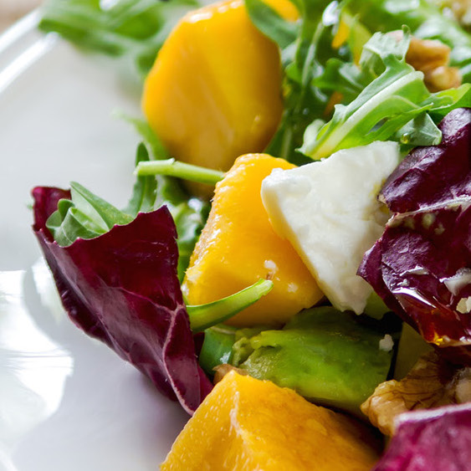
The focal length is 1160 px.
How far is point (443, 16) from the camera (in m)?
0.228
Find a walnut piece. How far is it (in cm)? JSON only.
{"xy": [432, 62], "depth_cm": 20.9}
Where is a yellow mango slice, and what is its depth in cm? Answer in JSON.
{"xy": [248, 249], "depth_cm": 18.6}
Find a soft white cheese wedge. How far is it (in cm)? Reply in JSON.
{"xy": [334, 215], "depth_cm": 18.3}
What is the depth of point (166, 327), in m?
0.178
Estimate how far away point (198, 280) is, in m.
0.186
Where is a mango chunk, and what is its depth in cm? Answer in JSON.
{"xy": [268, 433], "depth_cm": 16.3}
